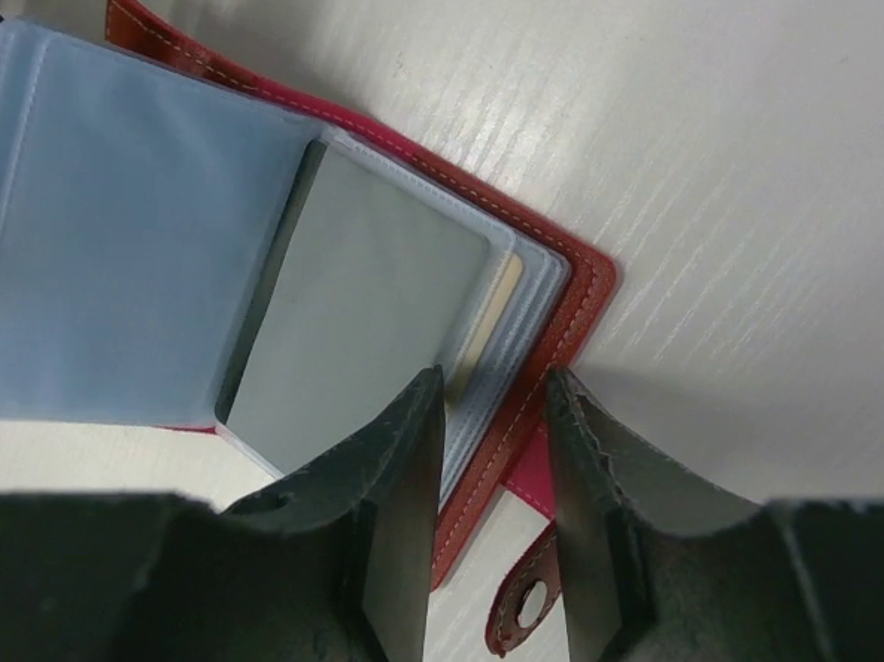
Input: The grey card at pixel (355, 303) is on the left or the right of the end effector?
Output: left
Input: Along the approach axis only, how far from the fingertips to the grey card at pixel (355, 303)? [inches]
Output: 0.8 in
